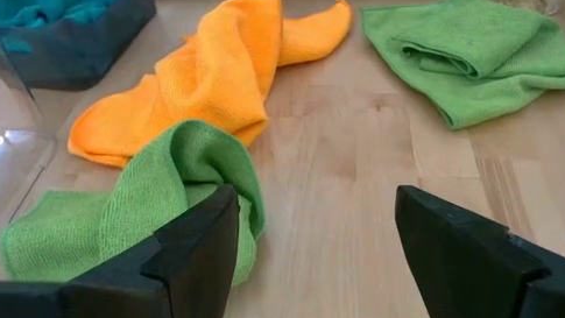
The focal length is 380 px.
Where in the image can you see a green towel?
(140, 216)
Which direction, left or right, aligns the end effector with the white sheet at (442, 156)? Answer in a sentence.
I can't answer that: there isn't a white sheet in the photo.
